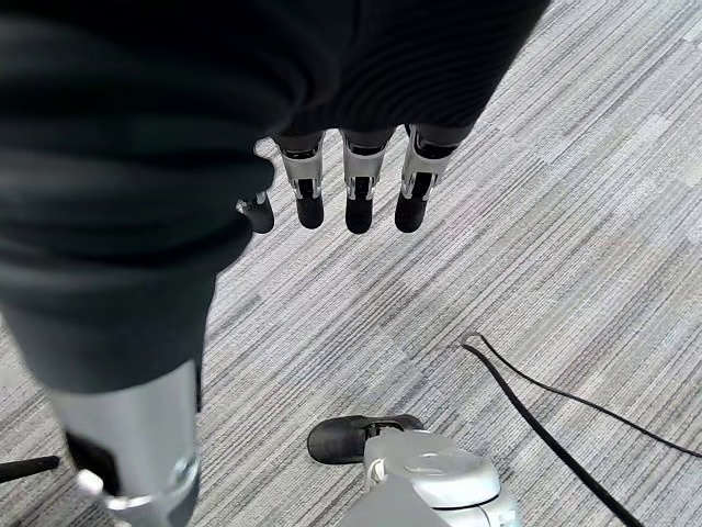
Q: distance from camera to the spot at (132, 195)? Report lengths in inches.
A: Depth: 1.8 inches.
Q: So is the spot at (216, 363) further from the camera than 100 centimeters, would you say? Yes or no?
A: no
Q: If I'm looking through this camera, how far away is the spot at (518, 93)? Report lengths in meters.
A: I'd estimate 0.688 meters.
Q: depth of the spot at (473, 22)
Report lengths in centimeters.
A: 6.4 centimeters or so.
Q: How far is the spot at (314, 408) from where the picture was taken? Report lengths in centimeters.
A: About 57.7 centimeters.
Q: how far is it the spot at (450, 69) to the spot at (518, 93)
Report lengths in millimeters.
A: About 774 millimeters apart.
